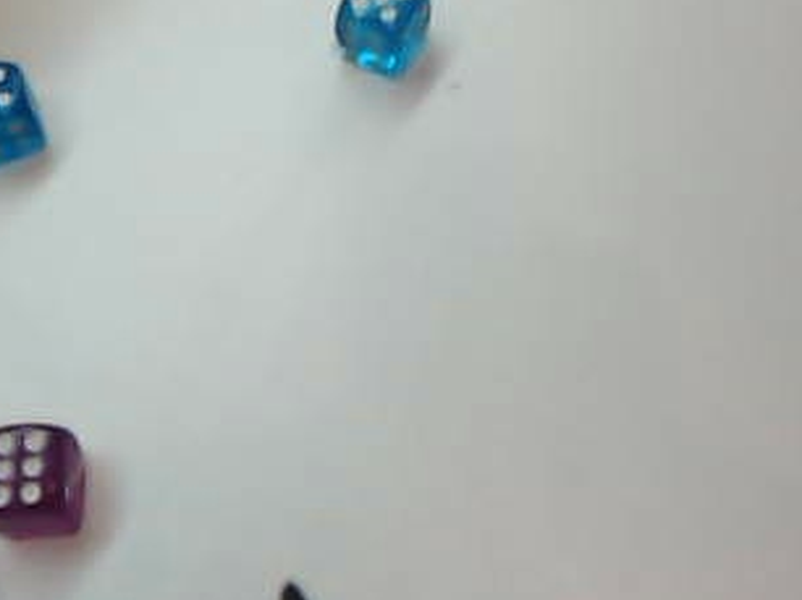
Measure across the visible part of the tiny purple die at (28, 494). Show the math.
Actual size ~ 1.4 cm
Opposite edges: (28, 425), (28, 538)
Size in pixels = 538 - 425 = 113 px
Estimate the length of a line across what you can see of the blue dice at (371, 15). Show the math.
Actual size ~ 1.4 cm
Opposite edges: (339, 5), (426, 34)
Size in pixels = sqrt((426 - 339)**2 + (34 - 5)**2) = 92 px
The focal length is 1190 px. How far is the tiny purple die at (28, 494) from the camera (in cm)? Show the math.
Depth = focal length * actual size / size in pixels = 1190 * 1.4 / 113 = 14.7 cm
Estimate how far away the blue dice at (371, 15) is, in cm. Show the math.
Depth = focal length * actual size / size in pixels = 1190 * 1.4 / 92 = 18.1 cm
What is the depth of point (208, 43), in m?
0.20
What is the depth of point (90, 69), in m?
0.20
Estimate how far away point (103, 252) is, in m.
0.18
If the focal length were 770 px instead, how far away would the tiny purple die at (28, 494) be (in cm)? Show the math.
Depth = focal length * actual size / size in pixels = 770 * 1.4 / 113 = 9.5 cm
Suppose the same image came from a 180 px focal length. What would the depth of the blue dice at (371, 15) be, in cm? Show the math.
Depth = focal length * actual size / size in pixels = 180 * 1.4 / 92 = 2.7 cm
